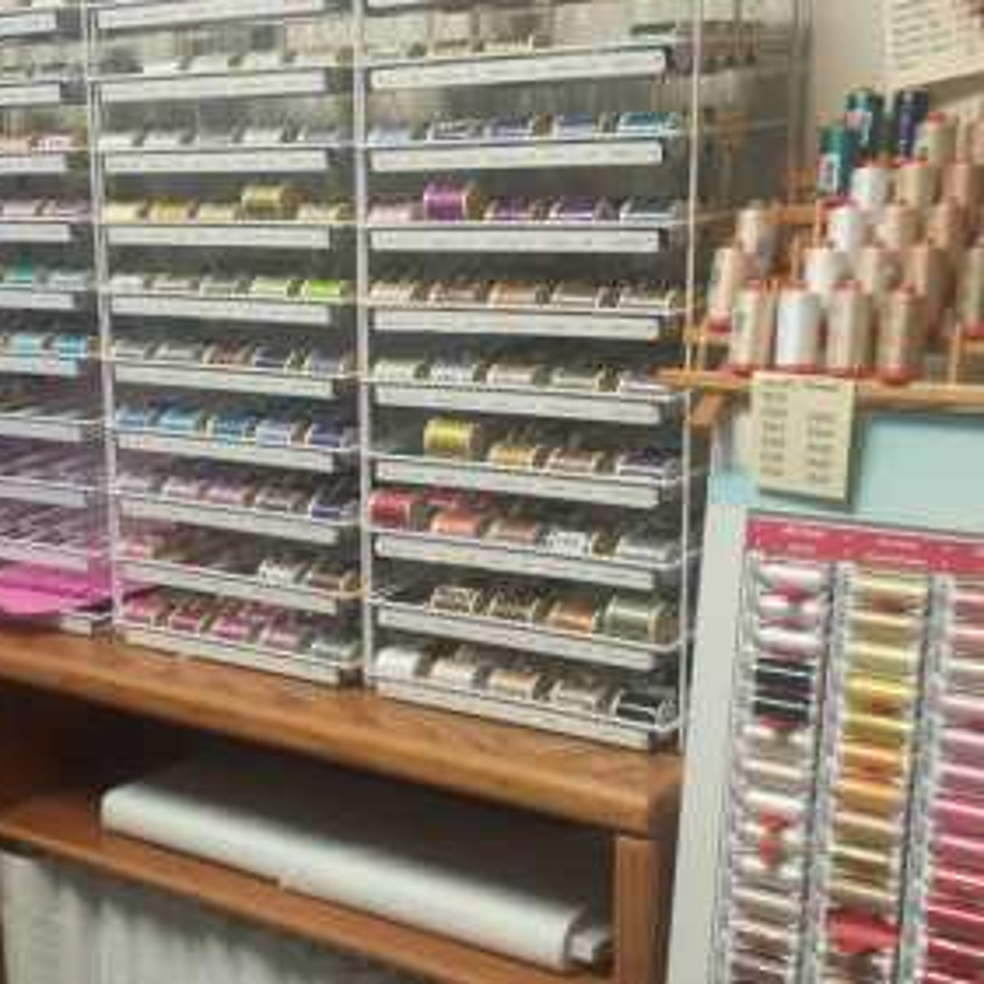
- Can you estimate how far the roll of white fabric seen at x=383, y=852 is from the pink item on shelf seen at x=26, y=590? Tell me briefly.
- Somewhere around 0.41 m.
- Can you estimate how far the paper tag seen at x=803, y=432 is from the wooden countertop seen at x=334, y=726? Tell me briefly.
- Somewhere around 0.45 m.
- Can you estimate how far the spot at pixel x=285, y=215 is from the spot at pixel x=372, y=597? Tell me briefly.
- Somewhere around 0.31 m.
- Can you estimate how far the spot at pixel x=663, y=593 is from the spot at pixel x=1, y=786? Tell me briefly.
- Somewhere around 0.69 m.
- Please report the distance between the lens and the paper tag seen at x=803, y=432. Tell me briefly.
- It's about 1.48 m away.
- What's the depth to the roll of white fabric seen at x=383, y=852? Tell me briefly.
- Roughly 1.81 m from the viewpoint.
